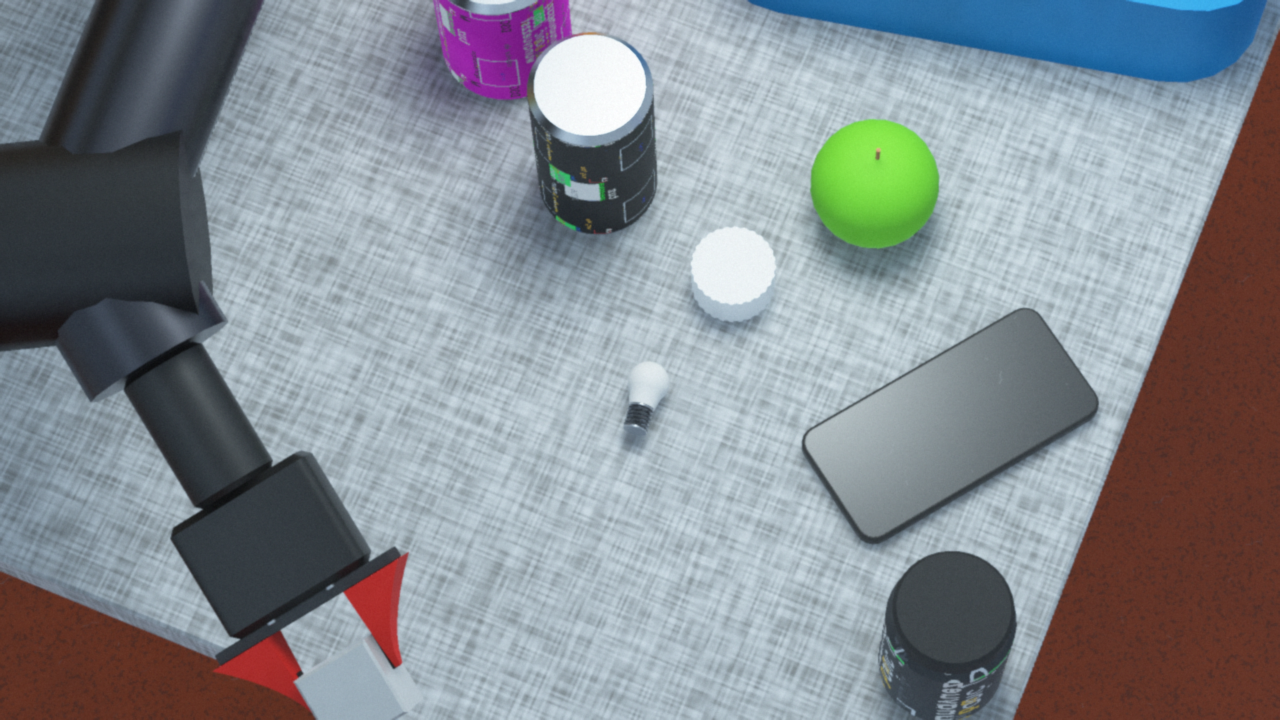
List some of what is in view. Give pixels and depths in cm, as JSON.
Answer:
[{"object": "cube", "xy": [358, 685], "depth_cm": 145.2}, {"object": "bulb", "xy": [644, 395], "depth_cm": 162.0}]

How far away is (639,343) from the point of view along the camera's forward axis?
165.2 centimetres

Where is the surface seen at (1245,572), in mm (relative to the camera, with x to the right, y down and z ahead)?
(513, 180, 2562)

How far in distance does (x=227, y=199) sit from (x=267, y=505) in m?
0.286

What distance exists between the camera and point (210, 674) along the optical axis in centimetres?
255.2

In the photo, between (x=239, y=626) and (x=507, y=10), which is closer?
(x=239, y=626)

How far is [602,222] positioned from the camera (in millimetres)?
1657

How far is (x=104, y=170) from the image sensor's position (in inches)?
56.41

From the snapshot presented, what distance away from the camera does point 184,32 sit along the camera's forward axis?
1.459 m

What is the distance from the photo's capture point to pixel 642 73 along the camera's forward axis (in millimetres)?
1576

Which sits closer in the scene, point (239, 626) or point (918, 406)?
point (239, 626)

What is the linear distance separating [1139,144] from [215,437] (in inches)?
22.04

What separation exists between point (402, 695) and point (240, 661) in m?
0.081

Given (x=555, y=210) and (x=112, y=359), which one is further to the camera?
(x=555, y=210)

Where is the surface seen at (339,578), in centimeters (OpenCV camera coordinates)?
(-14.5, 10.5, 146.0)

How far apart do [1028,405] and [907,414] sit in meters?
0.065

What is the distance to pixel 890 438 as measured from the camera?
5.313 feet

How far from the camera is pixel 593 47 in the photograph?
1.582m
